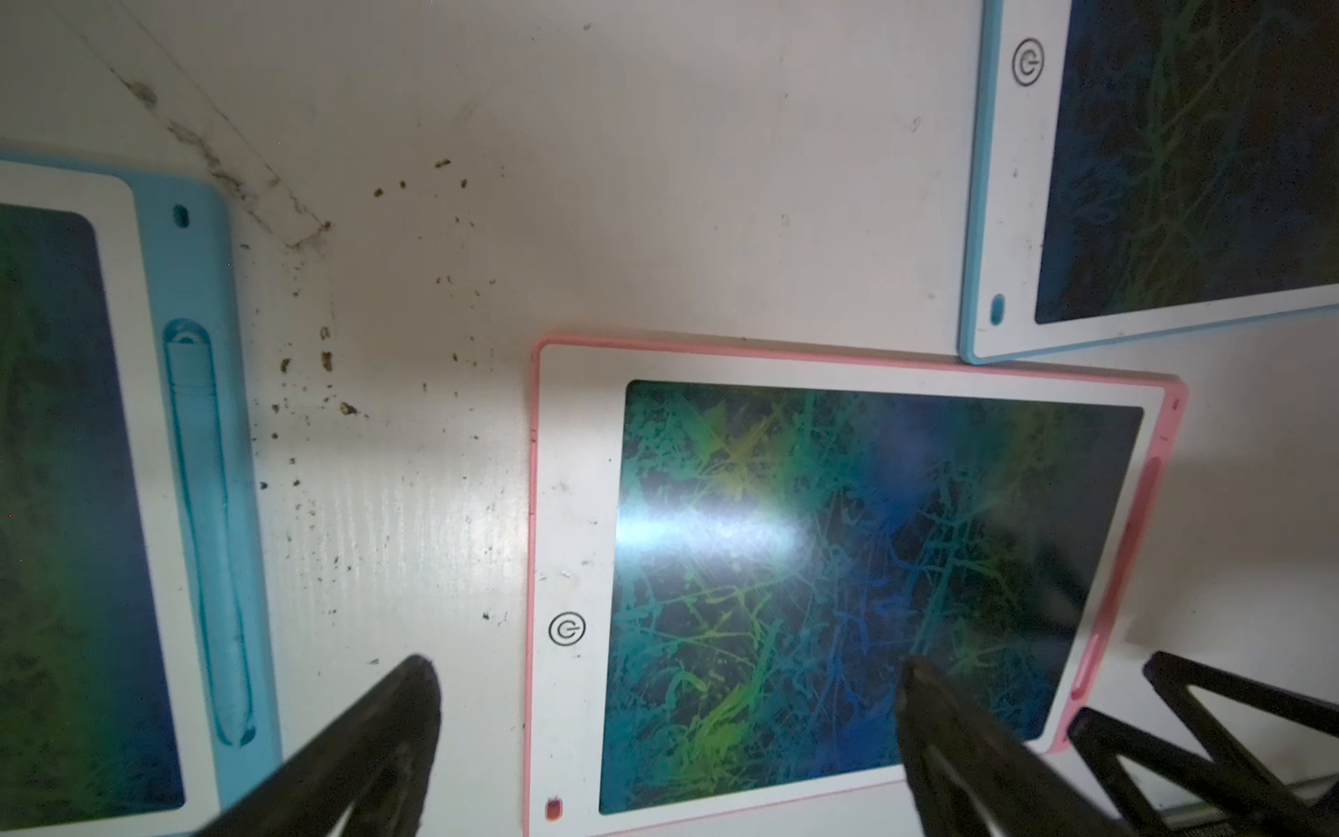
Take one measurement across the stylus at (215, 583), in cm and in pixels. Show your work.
Real size: about 12.8 cm
Endpoints: (185, 319), (234, 745)
Apparent size = sqrt((234 - 185)^2 + (745 - 319)^2) = 429 px
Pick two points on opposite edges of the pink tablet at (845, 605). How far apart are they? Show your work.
Real size: about 19.5 cm
Endpoints: (834, 792), (861, 358)
Apparent size = sqrt((861 - 834)^2 + (792 - 358)^2) = 435 px
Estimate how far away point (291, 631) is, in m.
0.149
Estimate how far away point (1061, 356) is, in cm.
19.8
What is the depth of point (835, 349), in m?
0.172
